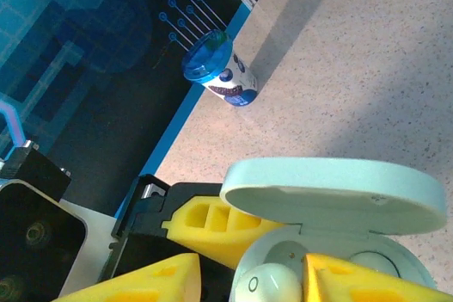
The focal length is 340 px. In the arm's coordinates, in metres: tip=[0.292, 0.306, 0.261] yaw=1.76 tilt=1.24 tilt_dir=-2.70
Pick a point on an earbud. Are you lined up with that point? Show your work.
Earbud: at (267, 291)
Going straight down, the gripper lands at: (256, 273)
Gap right in the picture ~ 0.003 m
Gap up in the picture ~ -0.006 m
Picture right, in the arm's axes = (cos(yaw), sin(yaw)) = (cos(1.76), sin(1.76)) = (-0.188, 0.982)
Picture up, in the arm's axes = (-sin(yaw), cos(yaw)) = (-0.982, -0.188)
Move = gap right * picture right + gap up * picture up = 0.003 * (-0.188, 0.982) + (-0.006) * (-0.982, -0.188) = (0.005, 0.004) m
Goal = tip + move = (0.292, 0.306) + (0.005, 0.004) = (0.297, 0.310) m
Length of the move = sqrt(0.005**2 + 0.004**2) = 0.006 m
Lined up (within 0.02 m)? 0.006 < 0.02, so yes
